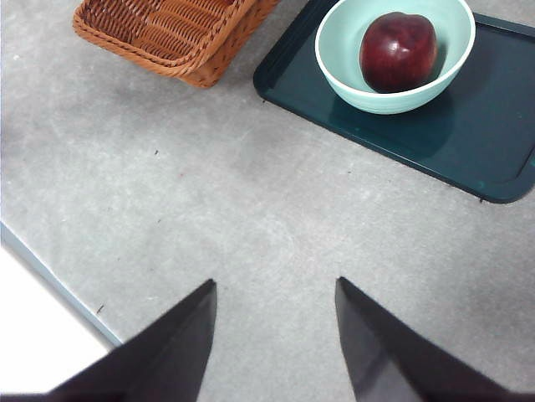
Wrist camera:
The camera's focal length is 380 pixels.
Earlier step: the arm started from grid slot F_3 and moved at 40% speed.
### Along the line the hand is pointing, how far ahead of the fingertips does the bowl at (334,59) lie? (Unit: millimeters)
253

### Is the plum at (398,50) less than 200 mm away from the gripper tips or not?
no

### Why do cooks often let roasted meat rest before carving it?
Resting helps the meat hold on to more of its juices when it is cut.

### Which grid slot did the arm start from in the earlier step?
The arm started from grid slot F_3.

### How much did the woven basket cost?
Can't tell from the photo

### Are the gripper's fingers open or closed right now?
Open

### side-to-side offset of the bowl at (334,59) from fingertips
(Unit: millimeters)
53 to the right

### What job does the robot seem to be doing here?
Probably moving fruit between containers

